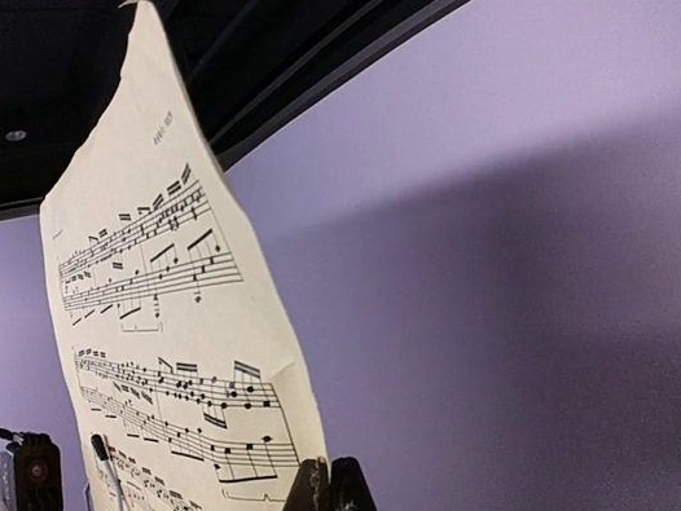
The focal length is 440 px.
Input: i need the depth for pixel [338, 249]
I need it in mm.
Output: 672 mm.
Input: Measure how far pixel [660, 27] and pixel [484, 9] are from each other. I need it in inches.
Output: 7.8 in.
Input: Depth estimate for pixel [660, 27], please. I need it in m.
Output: 0.303 m.
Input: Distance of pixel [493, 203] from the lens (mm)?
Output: 471 mm.
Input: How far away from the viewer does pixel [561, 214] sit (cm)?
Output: 41.4 cm.
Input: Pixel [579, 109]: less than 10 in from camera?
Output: Nope.
